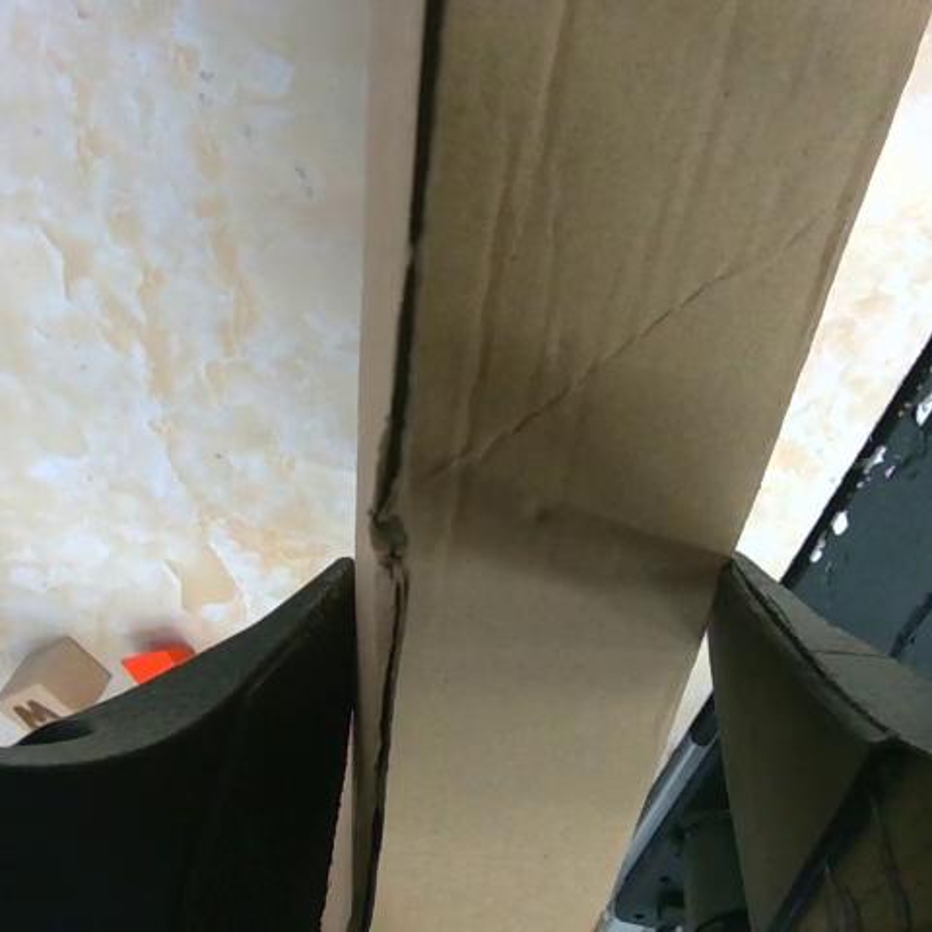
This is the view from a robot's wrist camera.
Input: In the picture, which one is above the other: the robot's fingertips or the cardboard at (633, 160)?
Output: In the picture, the cardboard at (633, 160) is above the robot's fingertips.
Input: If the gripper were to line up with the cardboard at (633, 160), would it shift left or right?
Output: Right, as far as I can tell.
